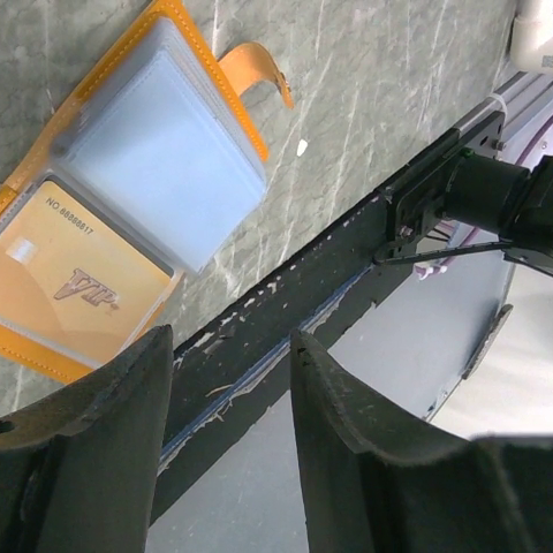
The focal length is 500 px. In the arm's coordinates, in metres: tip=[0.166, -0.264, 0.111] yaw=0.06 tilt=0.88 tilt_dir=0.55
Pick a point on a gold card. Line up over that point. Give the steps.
Gold card: pixel (60, 281)
Where the gripper would land: (75, 245)
Offset right in the picture ≈ -0.008 m
Offset up in the picture ≈ -0.015 m
Picture right, in the arm's axes = (cos(yaw), sin(yaw)) = (cos(0.06), sin(0.06)) = (0.998, 0.060)
Picture up, in the arm's axes = (-sin(yaw), cos(yaw)) = (-0.060, 0.998)
Move = offset right · picture right + offset up · picture up = -0.008 · (0.998, 0.060) + (-0.015) · (-0.060, 0.998) = (-0.007, -0.015) m
Target = tip + move = (0.166, -0.264) + (-0.007, -0.015) = (0.159, -0.279) m
Distance to move = √((-0.007)² + (-0.015)²) = 0.017 m
Lined up before the move (within 0.02 m)? 0.017 < 0.02, so yes
